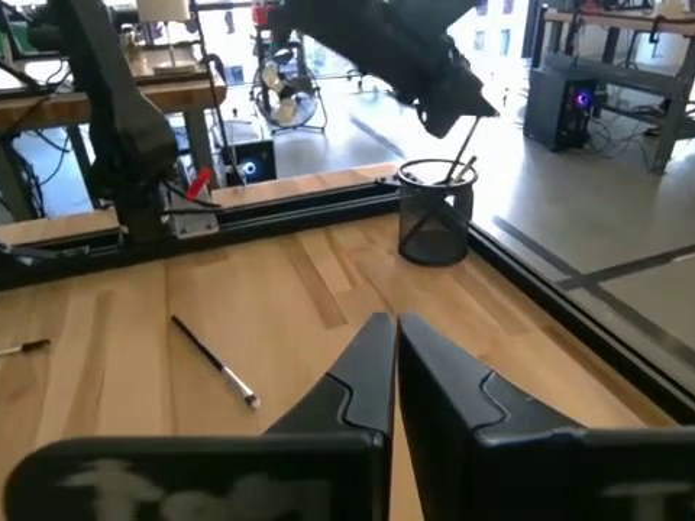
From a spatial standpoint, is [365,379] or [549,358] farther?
[549,358]

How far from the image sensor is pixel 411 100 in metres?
0.40

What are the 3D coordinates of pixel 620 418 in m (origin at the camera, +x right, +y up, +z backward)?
(0.204, -0.118, -0.346)

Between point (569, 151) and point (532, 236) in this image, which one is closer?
point (532, 236)

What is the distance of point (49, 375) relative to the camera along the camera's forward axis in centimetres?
40.9

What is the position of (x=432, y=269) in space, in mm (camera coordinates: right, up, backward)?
(95, -10, -529)

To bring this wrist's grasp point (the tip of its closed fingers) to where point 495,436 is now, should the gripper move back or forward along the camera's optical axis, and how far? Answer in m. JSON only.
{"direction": "back", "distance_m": 0.053}

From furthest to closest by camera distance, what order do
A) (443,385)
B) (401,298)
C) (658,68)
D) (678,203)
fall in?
(658,68) → (678,203) → (401,298) → (443,385)

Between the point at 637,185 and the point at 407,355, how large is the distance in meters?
3.10

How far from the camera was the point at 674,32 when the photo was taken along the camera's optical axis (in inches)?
97.33

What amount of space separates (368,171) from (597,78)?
2918mm

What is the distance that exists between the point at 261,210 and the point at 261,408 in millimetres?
326

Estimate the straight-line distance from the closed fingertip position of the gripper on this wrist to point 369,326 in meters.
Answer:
0.02

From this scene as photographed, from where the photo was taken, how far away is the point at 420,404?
82mm

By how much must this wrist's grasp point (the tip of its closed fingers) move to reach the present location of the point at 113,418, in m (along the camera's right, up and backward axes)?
(-0.193, -0.104, -0.257)

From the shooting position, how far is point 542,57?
3447 millimetres

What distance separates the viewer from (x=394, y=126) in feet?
12.08

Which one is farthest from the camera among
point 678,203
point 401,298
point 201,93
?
point 678,203

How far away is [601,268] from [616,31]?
2186 mm

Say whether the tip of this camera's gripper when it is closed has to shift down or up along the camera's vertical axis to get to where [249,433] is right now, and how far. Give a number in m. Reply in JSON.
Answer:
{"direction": "down", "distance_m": 0.114}

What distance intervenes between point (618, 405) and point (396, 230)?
1.078ft

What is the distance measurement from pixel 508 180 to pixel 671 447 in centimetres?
297.3

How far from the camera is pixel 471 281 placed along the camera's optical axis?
0.51 m

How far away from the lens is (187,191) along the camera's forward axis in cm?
58.9

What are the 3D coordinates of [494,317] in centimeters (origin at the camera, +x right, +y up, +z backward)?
(14.2, -5.5, -45.2)

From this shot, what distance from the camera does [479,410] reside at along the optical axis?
6.3 centimetres

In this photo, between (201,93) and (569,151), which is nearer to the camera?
(201,93)
